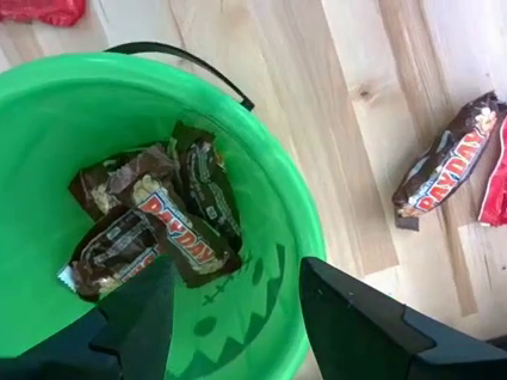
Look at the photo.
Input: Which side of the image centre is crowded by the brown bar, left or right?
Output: right
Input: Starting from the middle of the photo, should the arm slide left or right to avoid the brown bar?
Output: left
